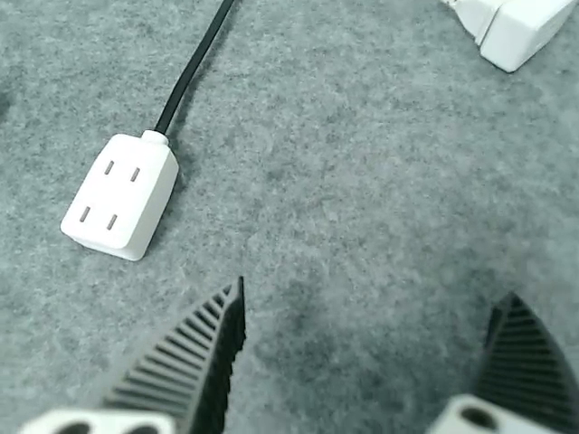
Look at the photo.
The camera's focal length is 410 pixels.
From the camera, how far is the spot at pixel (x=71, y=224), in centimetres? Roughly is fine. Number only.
15
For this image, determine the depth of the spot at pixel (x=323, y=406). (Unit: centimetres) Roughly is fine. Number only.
14
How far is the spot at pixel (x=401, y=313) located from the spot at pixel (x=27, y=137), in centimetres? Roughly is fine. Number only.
17
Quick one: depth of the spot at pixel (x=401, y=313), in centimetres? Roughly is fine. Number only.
15
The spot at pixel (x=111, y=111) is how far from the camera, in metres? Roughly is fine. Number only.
0.18
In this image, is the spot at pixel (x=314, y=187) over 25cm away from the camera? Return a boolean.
false
